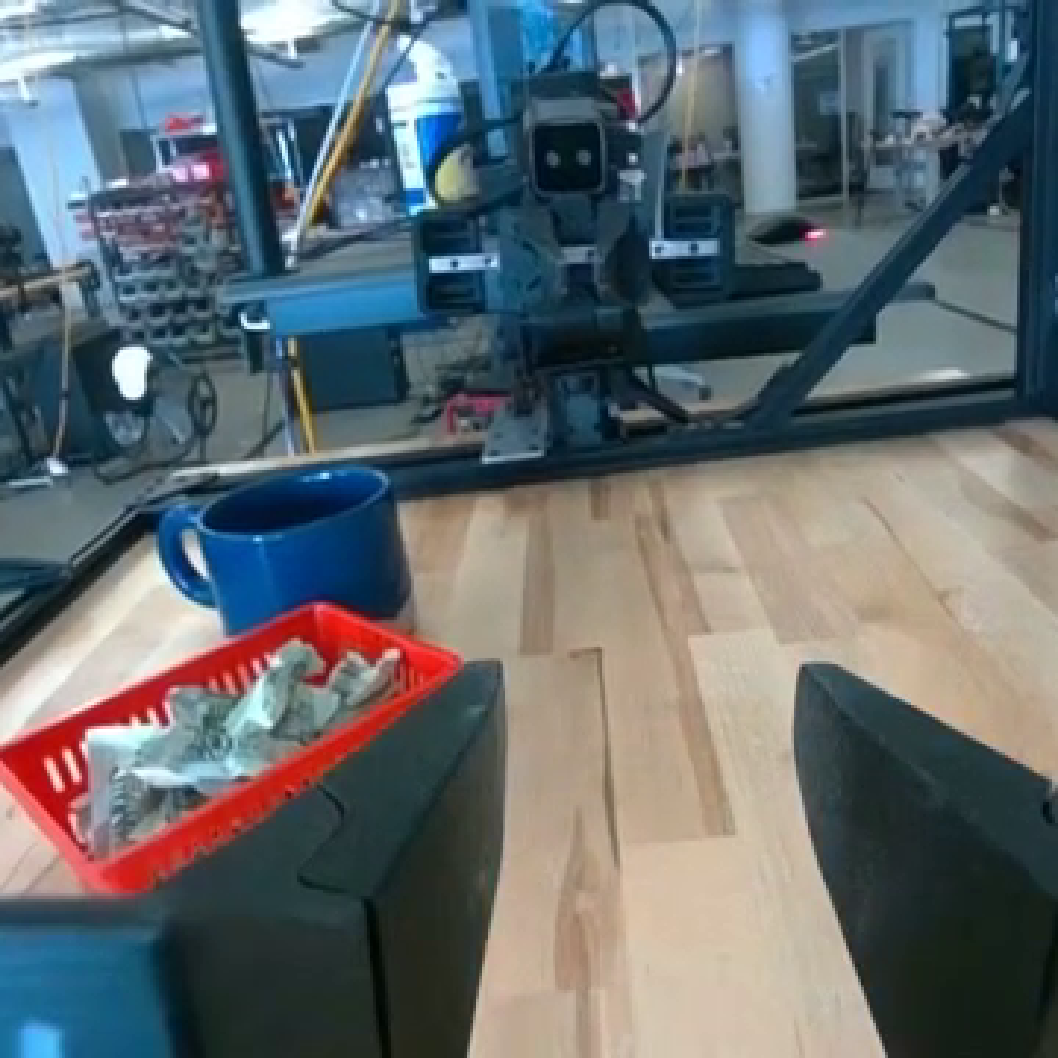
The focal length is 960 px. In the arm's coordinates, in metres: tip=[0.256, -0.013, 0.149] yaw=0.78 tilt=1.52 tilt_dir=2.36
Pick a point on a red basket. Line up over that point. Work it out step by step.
Red basket: at (39, 765)
Where the gripper would land: below the picture
Offset right in the picture ≈ -0.230 m
Offset up in the picture ≈ 0.205 m
Picture right, in the arm's axes = (cos(yaw), sin(yaw)) = (cos(0.78), sin(0.78)) = (0.711, 0.703)
Picture up, in the arm's axes = (-sin(yaw), cos(yaw)) = (-0.703, 0.711)
Move = offset right × picture right + offset up × picture up = -0.230 × (0.711, 0.703) + 0.205 × (-0.703, 0.711) = (-0.308, -0.016) m
Target = tip + move = (0.256, -0.013) + (-0.308, -0.016) = (-0.052, -0.029) m
Length of the move = √((-0.308)² + (-0.016)²) = 0.308 m
Lined up before the move (within 0.02 m)? 0.308 ≥ 0.02, so no
